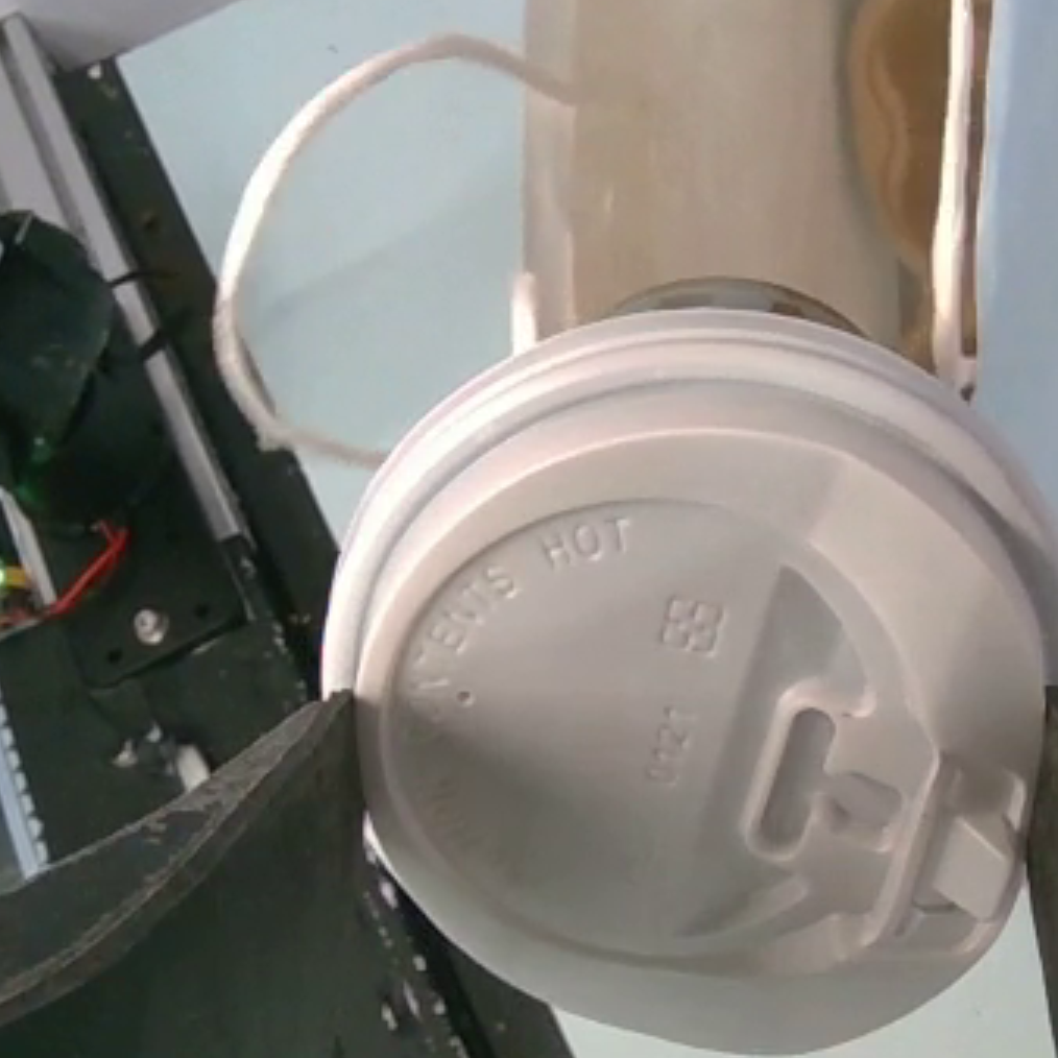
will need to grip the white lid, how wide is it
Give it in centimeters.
7.6 cm

